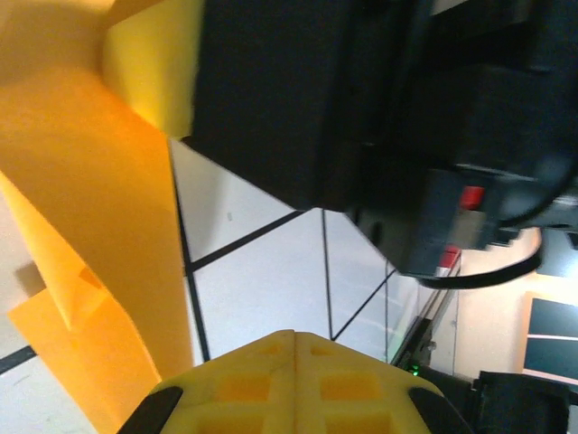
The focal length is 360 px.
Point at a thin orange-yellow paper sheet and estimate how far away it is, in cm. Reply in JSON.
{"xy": [87, 178], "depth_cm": 10.1}
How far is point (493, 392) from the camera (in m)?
0.319
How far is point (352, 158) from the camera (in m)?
0.095
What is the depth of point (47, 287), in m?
0.096
